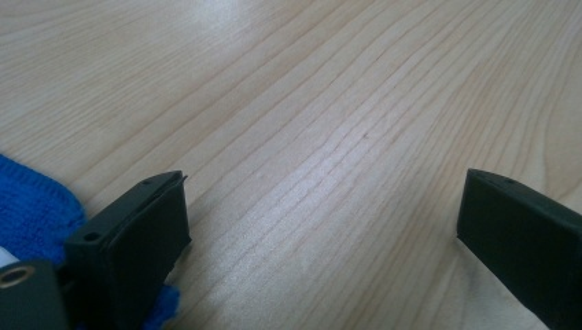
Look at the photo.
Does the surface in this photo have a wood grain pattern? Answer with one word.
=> Yes
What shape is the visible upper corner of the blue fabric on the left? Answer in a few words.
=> Rounded
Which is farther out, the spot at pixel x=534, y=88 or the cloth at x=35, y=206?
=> The spot at pixel x=534, y=88 is further.
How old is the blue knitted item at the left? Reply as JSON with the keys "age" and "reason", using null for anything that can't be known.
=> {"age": null, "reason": "I can't tell the age of the item from a photo."}
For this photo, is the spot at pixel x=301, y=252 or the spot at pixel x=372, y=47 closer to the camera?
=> The nearer one is the spot at pixel x=301, y=252.
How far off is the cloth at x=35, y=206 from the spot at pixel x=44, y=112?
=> Just about 2.1 inches.
